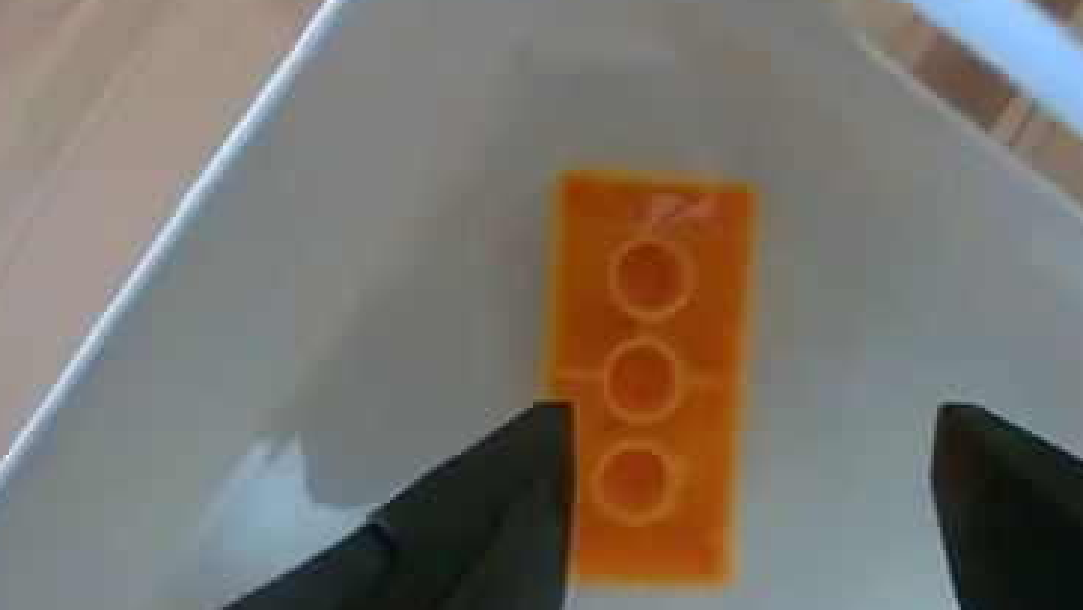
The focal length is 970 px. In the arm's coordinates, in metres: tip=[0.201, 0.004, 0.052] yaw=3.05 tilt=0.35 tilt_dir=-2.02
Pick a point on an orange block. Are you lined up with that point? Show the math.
Orange block: at (653, 260)
Where the gripper would land: (716, 403)
Gap right in the picture: about -0.009 m
Gap up in the picture: about 0.022 m
Picture right, in the arm's axes = (cos(yaw), sin(yaw)) = (cos(3.05), sin(3.05)) = (-0.996, 0.091)
Picture up, in the arm's axes = (-sin(yaw), cos(yaw)) = (-0.091, -0.996)
Move = gap right * picture right + gap up * picture up = -0.009 * (-0.996, 0.091) + 0.022 * (-0.091, -0.996) = (0.007, -0.023) m
New position = tip + move = (0.201, 0.004) + (0.007, -0.023) = (0.208, -0.019) m
Distance to move = sqrt(0.007^2 + (-0.023)^2) = 0.024 m
Lined up (within 0.02 m)? 0.024 >= 0.02, so no
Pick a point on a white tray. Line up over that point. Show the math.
White tray: at (578, 19)
Where the gripper would land: (716, 403)
Gap right in the picture: about -0.020 m
Gap up in the picture: about 0.065 m
Picture right, in the arm's axes = (cos(yaw), sin(yaw)) = (cos(3.05), sin(3.05)) = (-0.996, 0.091)
Picture up, in the arm's axes = (-sin(yaw), cos(yaw)) = (-0.091, -0.996)
Move = gap right * picture right + gap up * picture up = -0.020 * (-0.996, 0.091) + 0.065 * (-0.091, -0.996) = (0.014, -0.067) m
New position = tip + move = (0.201, 0.004) + (0.014, -0.067) = (0.215, -0.063) m
Distance to move = sqrt(0.014^2 + (-0.067)^2) = 0.068 m
Lined up before the move (within 0.02 m)? 0.068 >= 0.02, so no
